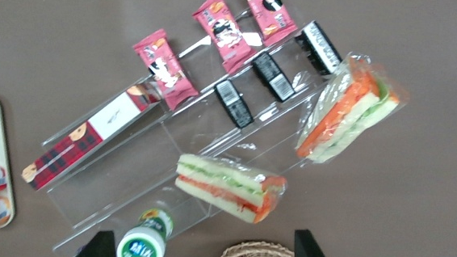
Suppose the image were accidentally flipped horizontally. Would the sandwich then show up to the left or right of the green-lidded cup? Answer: left
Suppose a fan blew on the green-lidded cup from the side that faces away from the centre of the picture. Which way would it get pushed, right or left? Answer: right
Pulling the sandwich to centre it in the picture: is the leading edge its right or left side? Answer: left
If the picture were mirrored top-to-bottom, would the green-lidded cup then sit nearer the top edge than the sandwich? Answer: yes
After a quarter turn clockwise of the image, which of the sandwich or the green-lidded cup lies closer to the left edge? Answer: the green-lidded cup
